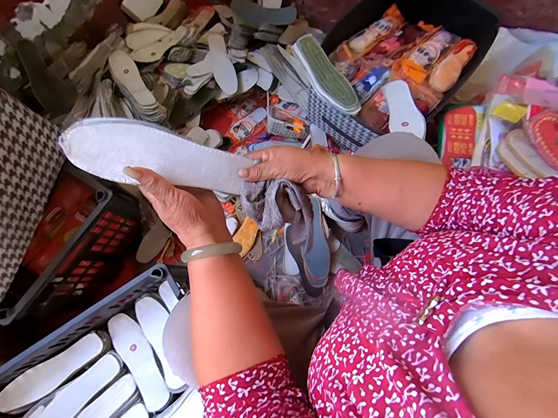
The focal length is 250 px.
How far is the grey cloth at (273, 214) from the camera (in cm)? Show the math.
Edge pixels: (241, 189), (313, 227)
True size ≈ 11.3 cm
Apparent size = √((313 - 241)² + (227 - 189)²) = 81 px
Distance from the camera = focal length × true size / apparent size = 250 × 11.3 / 81 = 34.9 cm
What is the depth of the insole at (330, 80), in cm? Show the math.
Edge pixels: (296, 40), (355, 115)
True size ≈ 23.3 cm
Apparent size = √((355 - 296)² + (115 - 40)²) = 95 px
Distance from the camera = focal length × true size / apparent size = 250 × 23.3 / 95 = 61.3 cm
